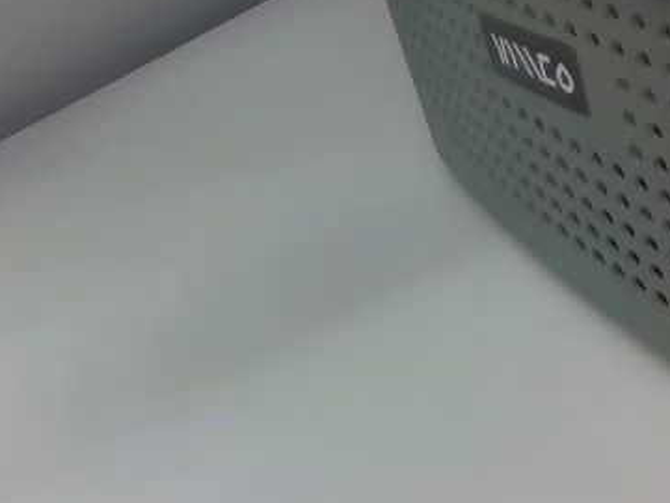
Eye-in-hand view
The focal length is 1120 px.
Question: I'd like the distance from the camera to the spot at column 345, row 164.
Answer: approximately 0.546 m

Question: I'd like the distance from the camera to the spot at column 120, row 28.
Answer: approximately 0.750 m

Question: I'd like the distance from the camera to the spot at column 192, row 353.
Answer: approximately 0.464 m

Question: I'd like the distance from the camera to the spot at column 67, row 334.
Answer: approximately 0.509 m

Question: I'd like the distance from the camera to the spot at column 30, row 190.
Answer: approximately 0.648 m

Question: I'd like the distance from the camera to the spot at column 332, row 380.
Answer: approximately 0.420 m

